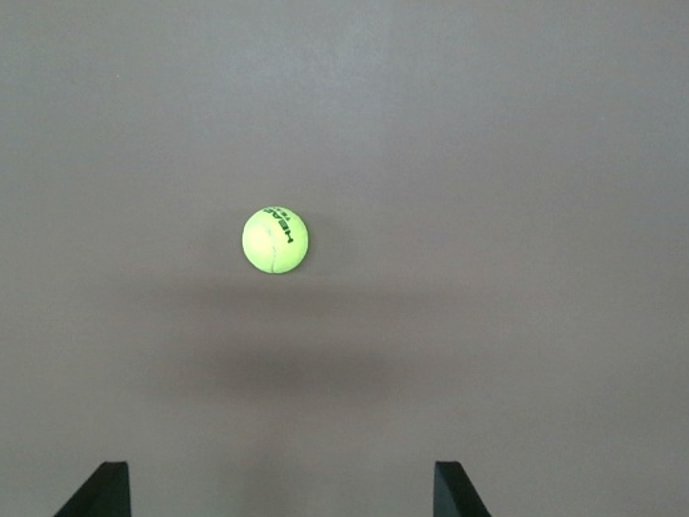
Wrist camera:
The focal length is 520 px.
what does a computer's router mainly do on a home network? passes data between devices and the internet
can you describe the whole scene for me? a bright yellow-green tennis ball with dark printing on it sits on a plain grey surface. two dark gripper fingers poke in from the bottom edge, and there are some soft shadows across the surface. nothing else is around.
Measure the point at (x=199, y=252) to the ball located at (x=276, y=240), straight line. 4.2 inches
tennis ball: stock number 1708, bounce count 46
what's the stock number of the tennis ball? the tennis ball's stock number is 1708.
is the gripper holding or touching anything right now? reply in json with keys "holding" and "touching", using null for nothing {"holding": null, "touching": null}
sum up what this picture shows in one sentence it's a view from above of a lone tennis ball on a plain grey surface, with the tips of two dark gripper fingers at the bottom.
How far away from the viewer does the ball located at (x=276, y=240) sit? 19.5 inches
